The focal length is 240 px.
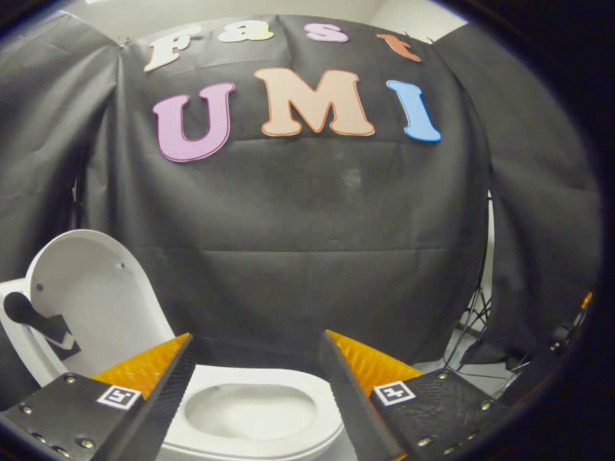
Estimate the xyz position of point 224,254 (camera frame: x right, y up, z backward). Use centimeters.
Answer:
(-25.2, -8.2, -69.4)

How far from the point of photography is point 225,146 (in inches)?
27.55

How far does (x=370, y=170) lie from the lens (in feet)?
2.326

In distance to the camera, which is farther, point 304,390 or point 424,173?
point 424,173

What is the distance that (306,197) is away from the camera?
70.4 centimetres

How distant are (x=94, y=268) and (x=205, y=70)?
0.904 m

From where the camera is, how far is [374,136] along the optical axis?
2.333 feet

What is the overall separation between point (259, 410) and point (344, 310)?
41.9 cm

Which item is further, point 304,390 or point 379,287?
point 379,287

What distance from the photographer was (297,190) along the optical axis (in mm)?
703

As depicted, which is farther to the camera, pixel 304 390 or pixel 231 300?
pixel 231 300

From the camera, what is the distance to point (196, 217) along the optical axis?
0.695m

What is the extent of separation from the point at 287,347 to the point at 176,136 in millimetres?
926

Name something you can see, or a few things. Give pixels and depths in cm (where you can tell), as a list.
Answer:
- toilet lid (97, 296): 30.5 cm
- white toilet bowl (254, 442)
- dark handle (35, 319)

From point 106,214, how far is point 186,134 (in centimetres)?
43.9

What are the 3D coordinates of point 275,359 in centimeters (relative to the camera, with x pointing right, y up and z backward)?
(-8.9, -50.0, -69.4)

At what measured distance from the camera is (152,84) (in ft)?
2.225

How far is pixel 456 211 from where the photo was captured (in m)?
0.714
